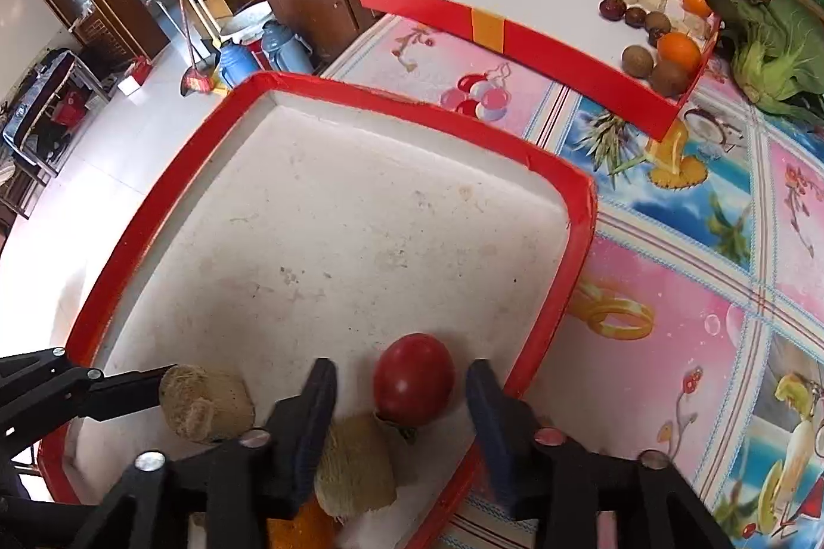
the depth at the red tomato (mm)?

about 118 mm

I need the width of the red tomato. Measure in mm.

about 31 mm

